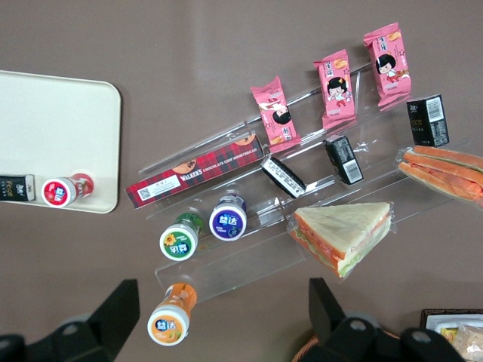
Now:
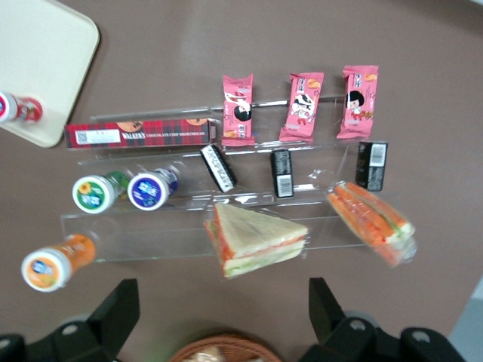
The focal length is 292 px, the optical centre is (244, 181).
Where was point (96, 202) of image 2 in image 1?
[184, 248]
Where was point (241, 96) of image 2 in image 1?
[275, 100]
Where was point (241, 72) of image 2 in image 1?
[262, 77]
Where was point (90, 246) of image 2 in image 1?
[191, 289]
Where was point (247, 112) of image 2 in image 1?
[285, 114]
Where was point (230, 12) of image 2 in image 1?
[232, 25]
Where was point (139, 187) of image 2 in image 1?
[220, 221]
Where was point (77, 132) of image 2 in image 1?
[139, 190]
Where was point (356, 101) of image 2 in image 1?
[388, 64]
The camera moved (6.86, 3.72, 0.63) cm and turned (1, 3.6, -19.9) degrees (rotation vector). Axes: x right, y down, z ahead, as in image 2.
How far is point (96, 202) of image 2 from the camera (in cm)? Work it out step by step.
Same point in image 1: (184, 248)
Lens distortion: small
With the camera's turn undone = (184, 248) rotated by (-1, -3.6, 19.9) degrees = (144, 226)
Shift in x = 144 − 96 = 48 px
Pixels from centre = 144 − 244 = -100 px
Depth = (focal length × move right − pixels from centre × move ahead) ÷ shift = (292 × 6.86 − (-100) × 0.63) ÷ 48 = (2003.12 − (-63)) ÷ 48 = 2066.12 ÷ 48 = 43.0 cm
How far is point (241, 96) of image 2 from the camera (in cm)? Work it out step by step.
Same point in image 1: (275, 100)
Lens distortion: small
With the camera's turn undone = (275, 100) rotated by (-1, -3.6, 19.9) degrees = (281, 118)
Shift in x = 281 − 241 = 40 px
Pixels from centre = 281 − 244 = 37 px
Depth = (focal length × move right − pixels from centre × move ahead) ÷ shift = (292 × 6.86 − 37 × 0.63) ÷ 40 = (2003.12 − 23.31) ÷ 40 = 1979.81 ÷ 40 = 49.5 cm
